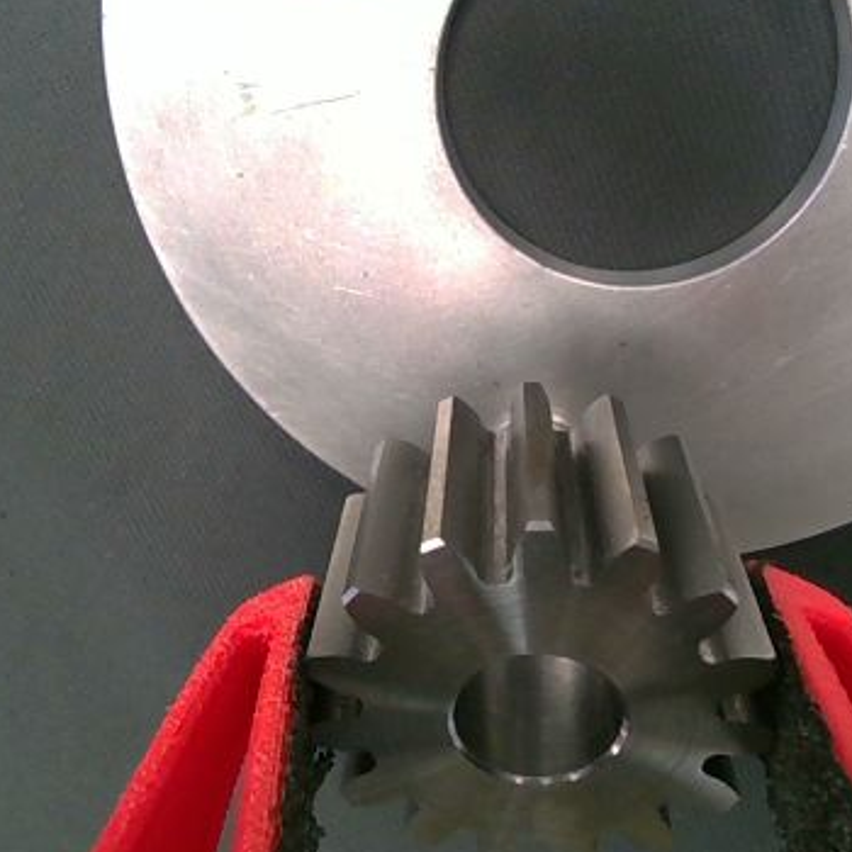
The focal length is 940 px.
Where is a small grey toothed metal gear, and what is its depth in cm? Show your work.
Location: (539, 643)
Opposite edges: (322, 602), (770, 644)
Apparent size = √((770 - 322)² + (644 - 602)²) = 450 px
Physical size ≈ 3.9 cm
Distance from the camera = focal length × physical size / apparent size = 940 × 3.9 / 450 = 8.1 cm
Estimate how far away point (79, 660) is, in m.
0.167
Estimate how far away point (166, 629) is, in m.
0.161
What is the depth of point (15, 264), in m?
0.138
